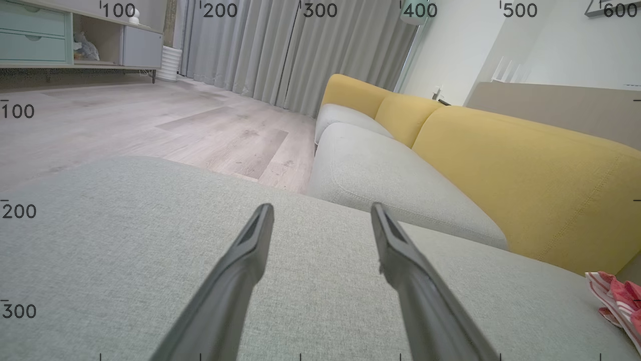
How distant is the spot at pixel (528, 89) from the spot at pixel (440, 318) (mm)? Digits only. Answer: 1656
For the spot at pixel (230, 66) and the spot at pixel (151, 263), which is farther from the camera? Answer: spot at pixel (230, 66)
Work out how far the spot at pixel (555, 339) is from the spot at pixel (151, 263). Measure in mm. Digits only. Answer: 433
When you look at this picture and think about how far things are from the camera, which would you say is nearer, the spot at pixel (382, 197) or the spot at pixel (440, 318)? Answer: spot at pixel (440, 318)
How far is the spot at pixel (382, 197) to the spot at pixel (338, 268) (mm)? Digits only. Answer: 394
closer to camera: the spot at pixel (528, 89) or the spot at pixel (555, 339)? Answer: spot at pixel (555, 339)
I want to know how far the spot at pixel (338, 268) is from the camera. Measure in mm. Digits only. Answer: 267
